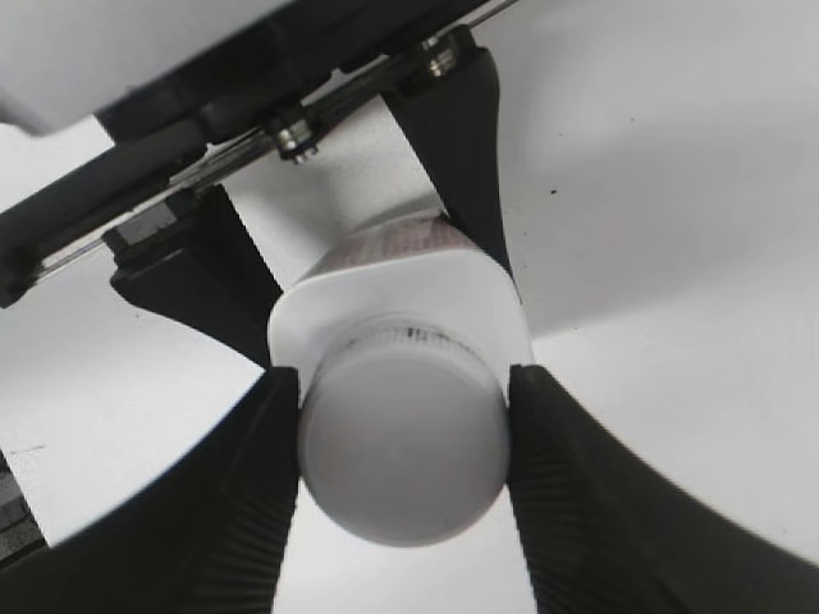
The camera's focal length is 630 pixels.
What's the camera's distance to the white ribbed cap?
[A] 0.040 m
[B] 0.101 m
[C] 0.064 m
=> [B] 0.101 m
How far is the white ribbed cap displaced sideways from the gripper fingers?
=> 0.001 m left
